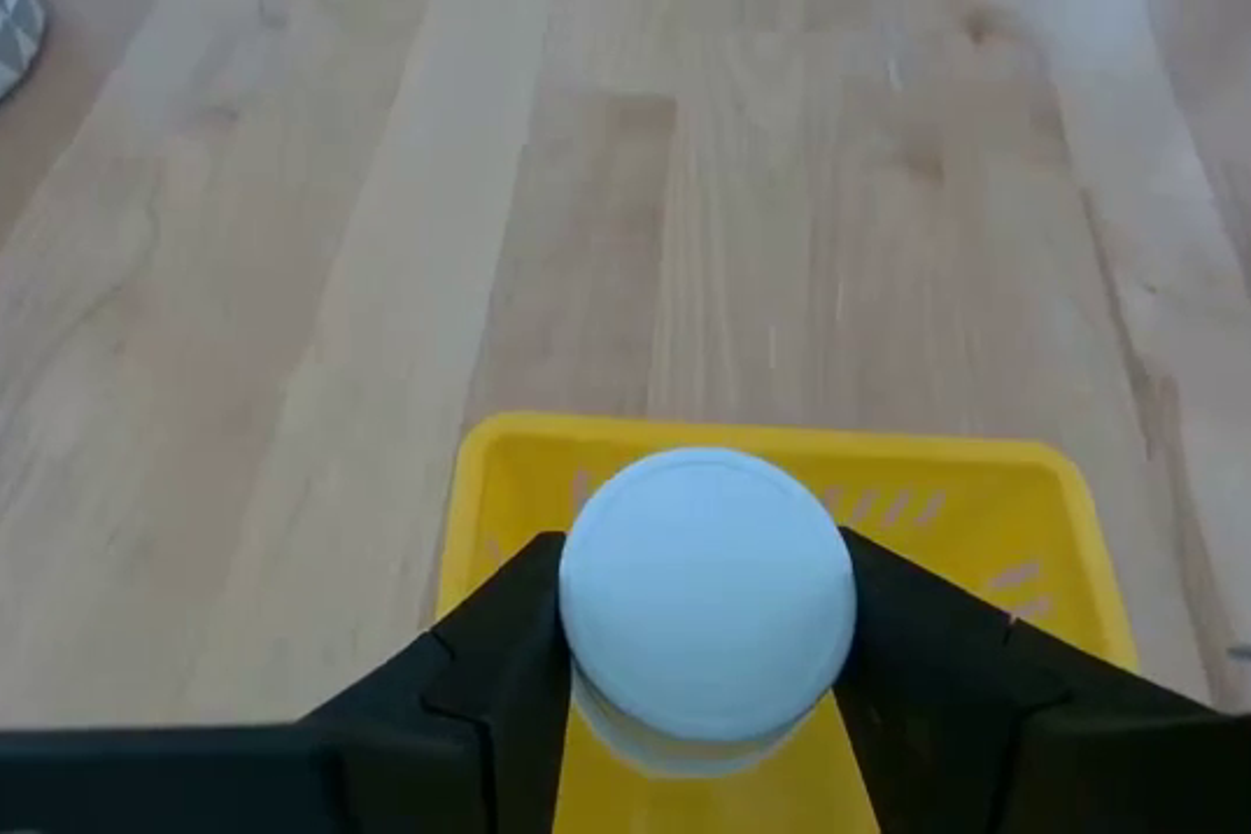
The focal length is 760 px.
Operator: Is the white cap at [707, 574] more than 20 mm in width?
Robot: Yes.
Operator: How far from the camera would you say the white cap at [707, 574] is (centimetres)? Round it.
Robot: 9 cm.
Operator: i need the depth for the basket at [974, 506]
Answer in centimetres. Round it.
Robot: 15 cm.
